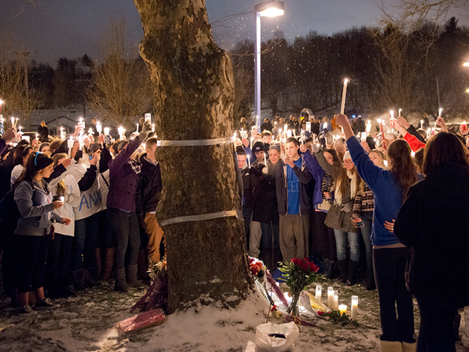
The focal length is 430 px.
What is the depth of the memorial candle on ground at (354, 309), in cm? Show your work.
Endpoints: (355, 295), (353, 320)
Physical size ≈ 31.3 cm
Size in pixels = sqrt((355 - 353)^2 + (320 - 295)^2) = 25 px
Distance from the camera = focal length * physical size / size in pixels = 430 * 31.3 / 25 = 538.4 cm
